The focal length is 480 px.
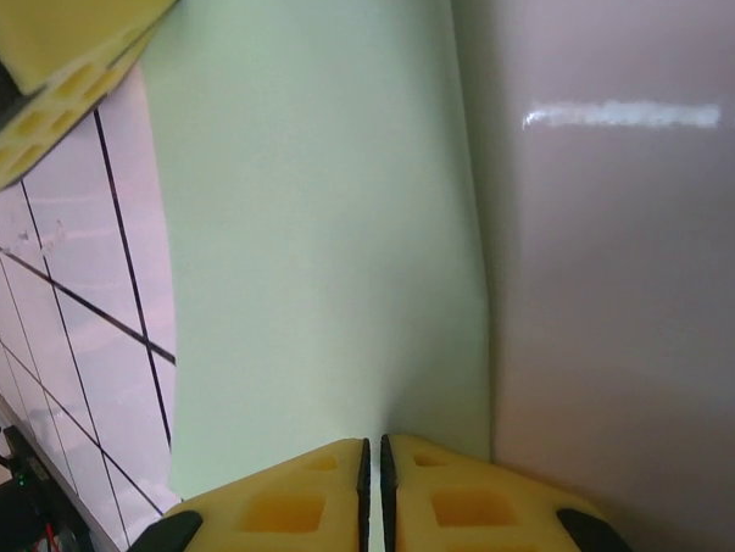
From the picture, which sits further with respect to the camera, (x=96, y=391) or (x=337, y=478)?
(x=96, y=391)

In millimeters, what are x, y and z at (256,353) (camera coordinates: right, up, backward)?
(-27, -19, -118)

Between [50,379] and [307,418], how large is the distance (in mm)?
270

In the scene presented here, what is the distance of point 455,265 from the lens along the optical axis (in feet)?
0.237

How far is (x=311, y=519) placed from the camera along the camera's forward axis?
6.9cm

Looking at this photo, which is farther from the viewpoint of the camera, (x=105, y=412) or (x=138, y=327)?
(x=105, y=412)

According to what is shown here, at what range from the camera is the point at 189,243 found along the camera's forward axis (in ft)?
0.410

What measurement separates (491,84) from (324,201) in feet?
0.121

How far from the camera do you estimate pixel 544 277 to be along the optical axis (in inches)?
2.50

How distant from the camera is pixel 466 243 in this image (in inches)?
2.75

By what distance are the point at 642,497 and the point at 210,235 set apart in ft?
0.329

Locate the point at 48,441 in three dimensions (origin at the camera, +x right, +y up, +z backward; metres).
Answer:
(-0.258, -0.134, -0.382)

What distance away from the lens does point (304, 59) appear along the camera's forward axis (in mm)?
80

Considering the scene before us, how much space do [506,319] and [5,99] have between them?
0.270 feet

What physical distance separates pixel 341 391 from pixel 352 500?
34 millimetres

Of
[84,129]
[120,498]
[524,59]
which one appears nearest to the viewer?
[524,59]

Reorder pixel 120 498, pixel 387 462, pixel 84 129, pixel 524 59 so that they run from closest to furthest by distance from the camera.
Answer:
pixel 524 59
pixel 387 462
pixel 84 129
pixel 120 498

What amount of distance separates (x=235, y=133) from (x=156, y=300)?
75 millimetres

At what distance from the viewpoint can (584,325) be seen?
6.2cm

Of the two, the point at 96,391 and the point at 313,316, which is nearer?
the point at 313,316

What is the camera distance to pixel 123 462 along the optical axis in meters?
0.238

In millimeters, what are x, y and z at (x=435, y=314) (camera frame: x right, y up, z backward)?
(11, -6, -78)

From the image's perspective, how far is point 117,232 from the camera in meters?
0.156
